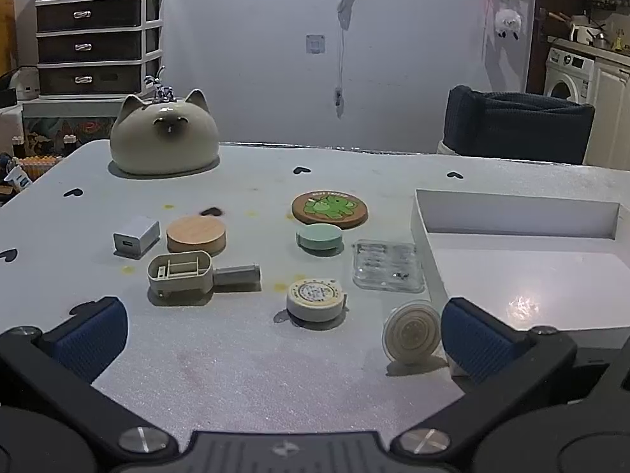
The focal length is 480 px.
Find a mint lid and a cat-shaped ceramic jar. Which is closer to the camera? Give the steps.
Mint lid: pixel (319, 237), depth ≈ 52.7 cm
Cat-shaped ceramic jar: pixel (164, 140), depth ≈ 69.8 cm
Comparison: 52.7 < 69.8
Closer to the camera: mint lid
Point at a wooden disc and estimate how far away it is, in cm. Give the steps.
Location: (196, 234)
Edge pixels: (166, 231), (225, 235)
Apparent size = √((225 − 166)² + (235 − 231)²) = 59 px
Physical size ≈ 6.8 cm
Distance = focal length × physical size ÷ apparent size = 480 × 6.8 ÷ 59 = 55.3 cm
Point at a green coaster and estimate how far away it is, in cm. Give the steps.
Location: (328, 207)
Edge pixels: (292, 203), (368, 214)
Apparent size = √((368 − 292)² + (214 − 203)²) = 77 px
Physical size ≈ 10.1 cm
Distance = focal length × physical size ÷ apparent size = 480 × 10.1 ÷ 77 = 63.0 cm
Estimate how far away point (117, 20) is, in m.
1.157
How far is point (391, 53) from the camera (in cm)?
135.5
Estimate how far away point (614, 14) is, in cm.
266.6
